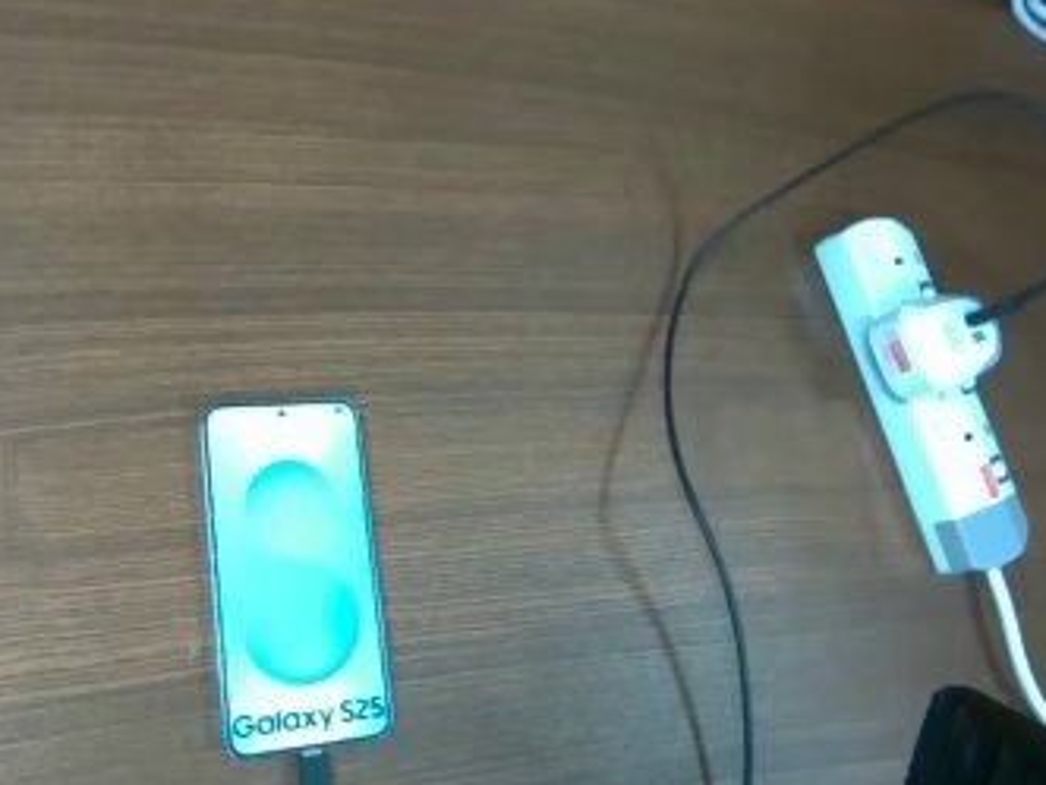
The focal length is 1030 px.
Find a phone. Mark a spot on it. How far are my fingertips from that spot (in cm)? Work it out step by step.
Where the fingertips would meet: at (414, 743), depth ≈ 9.5 cm
Phone: at (307, 679), depth ≈ 42.5 cm
Forward = object depth - fingertip depth = 42.5 - 9.5 = 33.0 cm
Right of the fingertips ≈ -4.8 cm
Down from the fingertips ≈ 9.0 cm
Straight-line distance = √(forward² + right² + down²) = √(33.0² + (-4.8)² + 9.0²) = 34.5 cm
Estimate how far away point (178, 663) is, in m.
0.416
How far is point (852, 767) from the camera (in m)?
0.520
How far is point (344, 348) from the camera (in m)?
0.481
